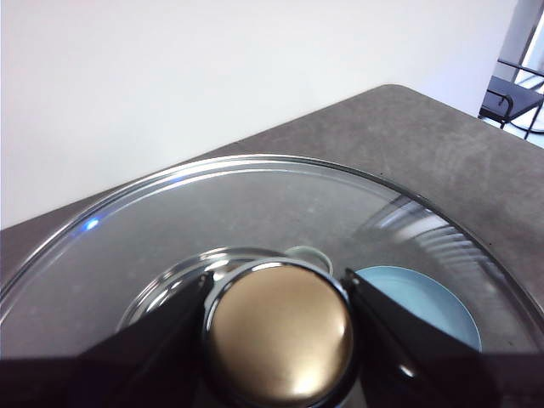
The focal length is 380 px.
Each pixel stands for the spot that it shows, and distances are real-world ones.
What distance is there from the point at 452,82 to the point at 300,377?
150.1cm

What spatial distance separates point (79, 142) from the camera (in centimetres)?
68.7

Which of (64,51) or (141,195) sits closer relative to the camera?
(141,195)

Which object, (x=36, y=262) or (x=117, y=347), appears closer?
(x=117, y=347)

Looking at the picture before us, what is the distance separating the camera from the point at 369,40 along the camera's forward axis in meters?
0.996

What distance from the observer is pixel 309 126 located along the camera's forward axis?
958 millimetres

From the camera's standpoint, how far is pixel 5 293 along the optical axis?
0.528ft

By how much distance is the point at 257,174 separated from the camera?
216 millimetres

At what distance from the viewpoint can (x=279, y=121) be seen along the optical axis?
3.152 ft

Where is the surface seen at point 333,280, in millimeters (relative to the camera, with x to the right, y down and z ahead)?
(16, 21, 109)

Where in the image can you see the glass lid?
[256,205]

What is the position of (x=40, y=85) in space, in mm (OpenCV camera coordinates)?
(-370, -185, 602)

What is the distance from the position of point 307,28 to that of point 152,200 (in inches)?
30.30

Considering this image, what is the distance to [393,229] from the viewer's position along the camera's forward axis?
0.662 ft

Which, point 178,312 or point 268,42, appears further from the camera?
point 268,42

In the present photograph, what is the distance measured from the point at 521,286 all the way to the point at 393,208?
0.066 metres

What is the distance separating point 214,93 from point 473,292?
72.2 centimetres

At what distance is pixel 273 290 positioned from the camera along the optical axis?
0.103 m
